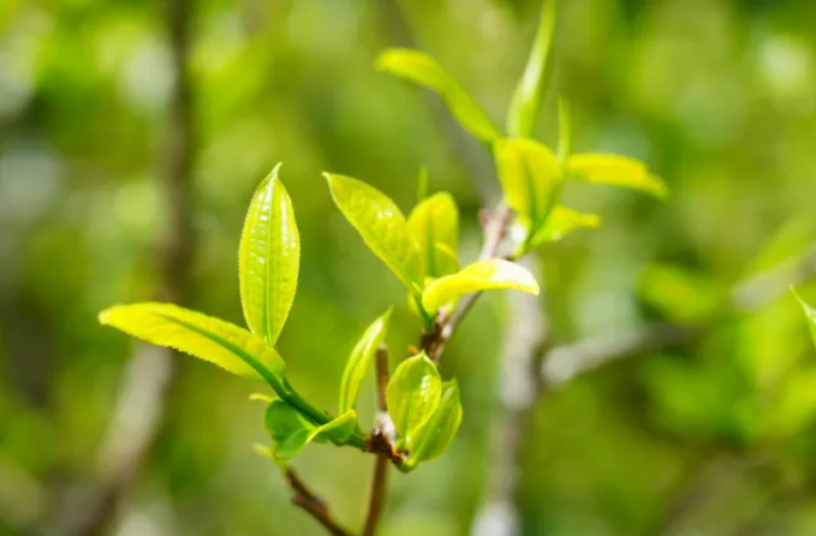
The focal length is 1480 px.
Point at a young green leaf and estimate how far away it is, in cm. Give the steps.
Position in the image: (201, 338)
Edge pixels: (105, 309), (285, 369)
Span in pixels = √((285 − 105)² + (369 − 309)²) = 190 px
Physical span ≈ 4.2 cm
Depth = focal length × physical span / span in pixels = 1480 × 4.2 / 190 = 32.7 cm
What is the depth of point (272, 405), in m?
0.34
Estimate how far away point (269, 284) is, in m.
0.34
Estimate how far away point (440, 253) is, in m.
0.37
